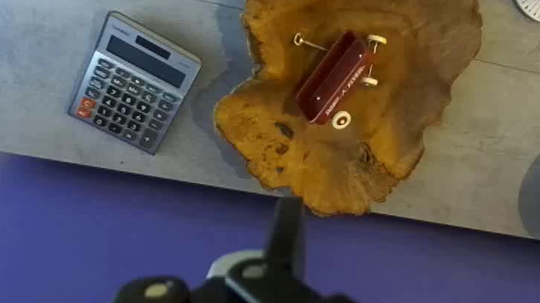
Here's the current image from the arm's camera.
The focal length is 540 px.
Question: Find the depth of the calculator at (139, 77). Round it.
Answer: Approximately 23in.

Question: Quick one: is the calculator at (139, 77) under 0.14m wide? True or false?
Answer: True.

